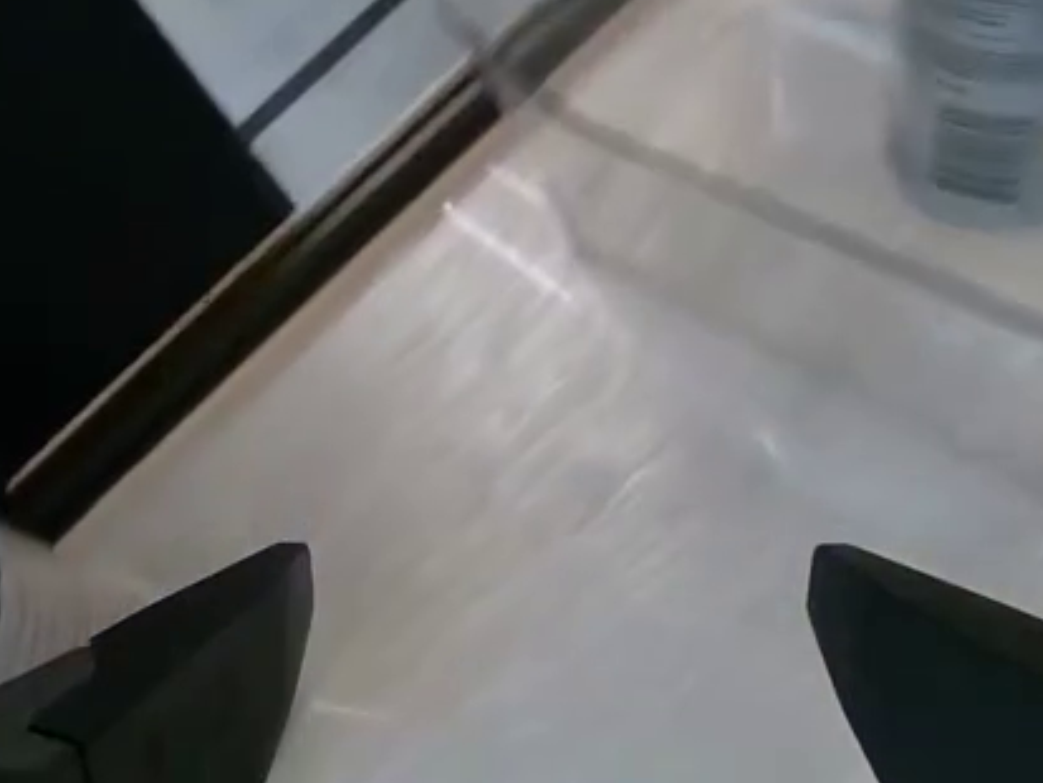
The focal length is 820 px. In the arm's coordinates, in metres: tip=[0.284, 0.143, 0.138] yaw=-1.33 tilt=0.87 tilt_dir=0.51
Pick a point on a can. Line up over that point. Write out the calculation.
Can: pixel (1039, 56)
Spot straight below the gripper: (689, 727)
Offset right in the image ≈ 0.115 m
Offset up in the image ≈ 0.155 m
Image right, in the arm's axes = (cos(yaw), sin(yaw)) = (cos(-1.33), sin(-1.33)) = (0.238, -0.971)
Image up, in the arm's axes = (-sin(yaw), cos(yaw)) = (0.971, 0.238)
Move = offset right × image right + offset up × image up = 0.115 × (0.238, -0.971) + 0.155 × (0.971, 0.238) = (0.178, -0.075) m
Target = tip + move = (0.284, 0.143) + (0.178, -0.075) = (0.462, 0.068) m
Length of the move = √(0.178² + (-0.075)²) = 0.193 m
Lined up before the move (within 0.02 m)? 0.193 ≥ 0.02, so no
